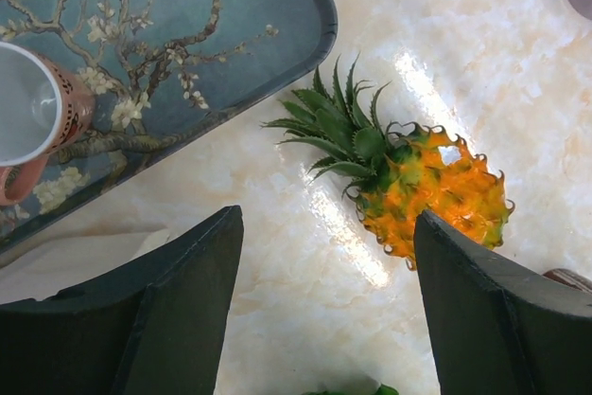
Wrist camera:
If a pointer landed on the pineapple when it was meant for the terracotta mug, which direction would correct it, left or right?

left

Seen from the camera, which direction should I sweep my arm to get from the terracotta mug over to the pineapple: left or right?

right

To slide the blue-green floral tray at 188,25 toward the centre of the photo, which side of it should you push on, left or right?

left

